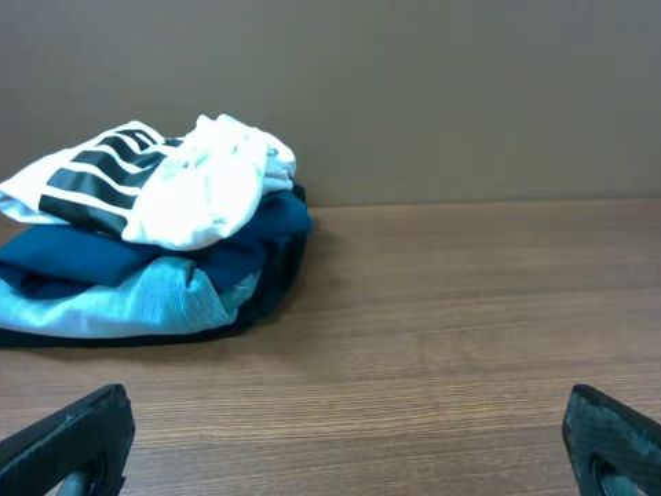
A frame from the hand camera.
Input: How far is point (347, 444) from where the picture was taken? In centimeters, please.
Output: 29.1
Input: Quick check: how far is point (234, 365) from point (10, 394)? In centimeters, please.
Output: 16.3
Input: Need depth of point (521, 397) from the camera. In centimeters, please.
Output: 31.9
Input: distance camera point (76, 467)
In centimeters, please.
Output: 7.9
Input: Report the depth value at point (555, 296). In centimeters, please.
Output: 42.7
